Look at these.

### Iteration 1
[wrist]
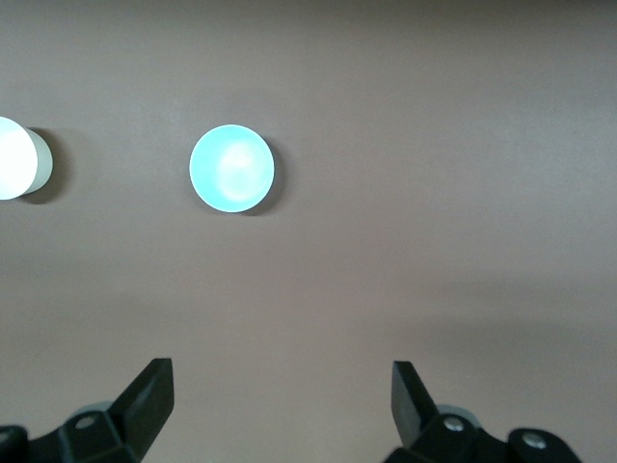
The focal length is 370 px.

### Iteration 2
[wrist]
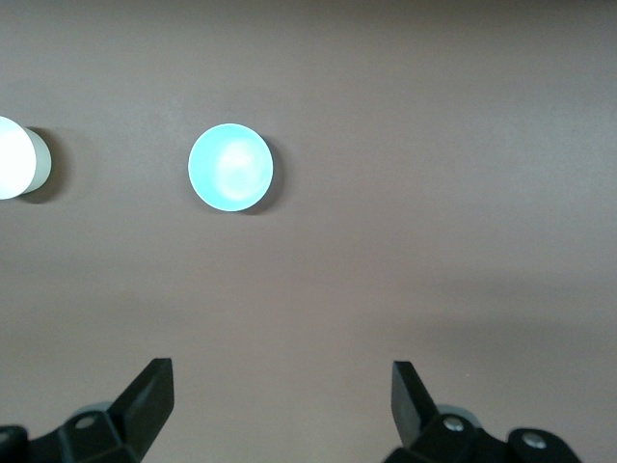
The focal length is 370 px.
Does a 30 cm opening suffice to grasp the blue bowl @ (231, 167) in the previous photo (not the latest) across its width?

yes

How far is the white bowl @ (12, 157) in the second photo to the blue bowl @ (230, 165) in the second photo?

~31.9 cm

